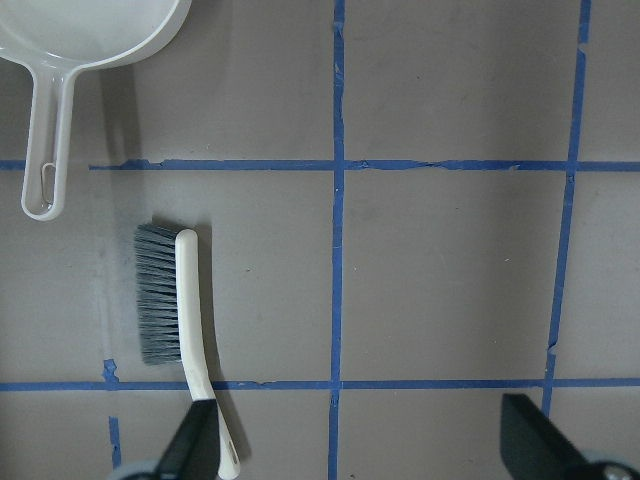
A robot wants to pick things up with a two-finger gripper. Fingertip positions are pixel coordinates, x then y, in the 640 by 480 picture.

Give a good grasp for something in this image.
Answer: [[170, 316], [208, 313]]

